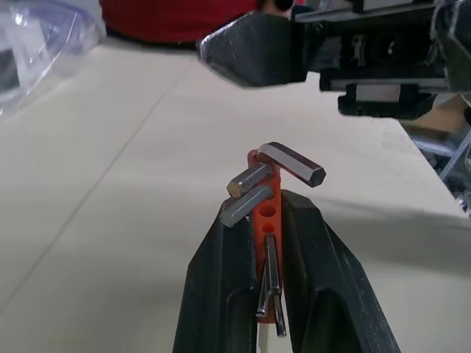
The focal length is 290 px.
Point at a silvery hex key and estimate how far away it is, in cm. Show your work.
Pixel: (290, 162)
Edges: (262, 145), (322, 180)
Size in pixels = √((322 − 262)² + (180 − 145)²) = 69 px
True size ≈ 2.0 cm
Depth = focal length × true size ÷ size in pixels = 290 × 2.0 ÷ 69 = 8.4 cm
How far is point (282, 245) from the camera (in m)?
0.078
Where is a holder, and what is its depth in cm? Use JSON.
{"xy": [267, 212], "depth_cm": 8.0}
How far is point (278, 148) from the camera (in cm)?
8.4
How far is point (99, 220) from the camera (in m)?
0.237
